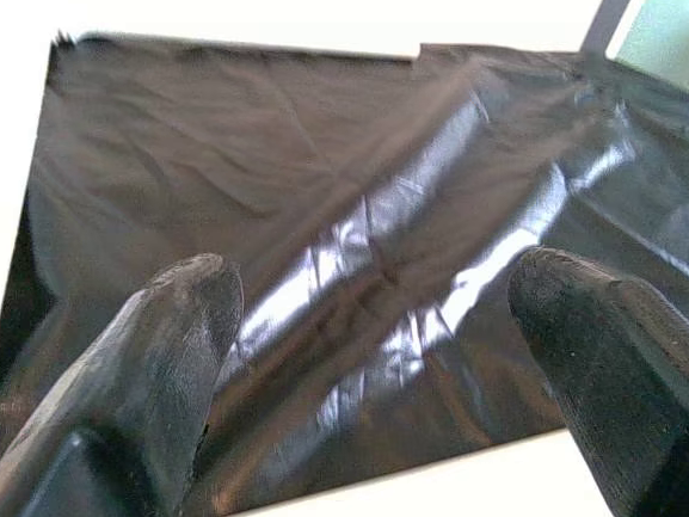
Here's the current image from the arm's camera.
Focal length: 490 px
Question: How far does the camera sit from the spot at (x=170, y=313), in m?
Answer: 0.071 m

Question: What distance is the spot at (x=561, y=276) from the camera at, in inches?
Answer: 3.4 in

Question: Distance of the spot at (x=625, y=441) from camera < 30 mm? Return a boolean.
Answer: false

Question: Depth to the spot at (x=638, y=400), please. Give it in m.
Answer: 0.066 m

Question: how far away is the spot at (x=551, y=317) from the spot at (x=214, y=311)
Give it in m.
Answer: 0.060 m

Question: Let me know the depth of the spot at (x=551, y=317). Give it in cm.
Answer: 8.8 cm

